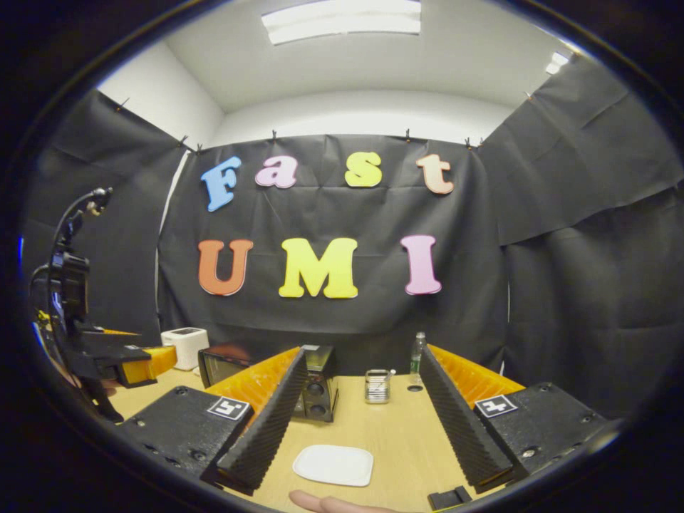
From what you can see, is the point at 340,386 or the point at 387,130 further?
the point at 387,130

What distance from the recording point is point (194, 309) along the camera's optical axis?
3.169ft

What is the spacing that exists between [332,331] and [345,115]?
1901 mm

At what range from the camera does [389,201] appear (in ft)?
3.616

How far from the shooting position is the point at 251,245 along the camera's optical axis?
1.059 meters

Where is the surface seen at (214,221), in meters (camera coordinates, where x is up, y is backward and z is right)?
(0.222, -1.097, -0.709)

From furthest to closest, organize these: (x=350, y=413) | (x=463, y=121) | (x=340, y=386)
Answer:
(x=463, y=121) > (x=340, y=386) > (x=350, y=413)

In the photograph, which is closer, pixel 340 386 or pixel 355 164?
pixel 340 386

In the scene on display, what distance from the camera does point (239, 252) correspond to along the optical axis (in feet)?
3.436

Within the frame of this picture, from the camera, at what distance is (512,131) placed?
776 mm

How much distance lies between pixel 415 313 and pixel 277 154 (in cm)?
124.6

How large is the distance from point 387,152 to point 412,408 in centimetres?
137.4

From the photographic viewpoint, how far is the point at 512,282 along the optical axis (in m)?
0.838

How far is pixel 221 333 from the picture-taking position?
94.0 cm

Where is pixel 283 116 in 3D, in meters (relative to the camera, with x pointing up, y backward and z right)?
(1.490, -1.703, -0.579)

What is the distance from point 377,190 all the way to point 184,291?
1197mm

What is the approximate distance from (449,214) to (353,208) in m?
0.480

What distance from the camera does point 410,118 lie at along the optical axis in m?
1.545

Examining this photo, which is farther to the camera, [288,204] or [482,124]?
[482,124]

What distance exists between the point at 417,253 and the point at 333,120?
152.4 cm

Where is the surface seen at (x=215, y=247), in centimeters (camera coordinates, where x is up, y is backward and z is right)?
(5.6, -105.4, -66.2)

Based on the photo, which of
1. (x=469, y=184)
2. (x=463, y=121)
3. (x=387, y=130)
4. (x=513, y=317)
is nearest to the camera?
(x=513, y=317)

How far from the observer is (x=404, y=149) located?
1.183m
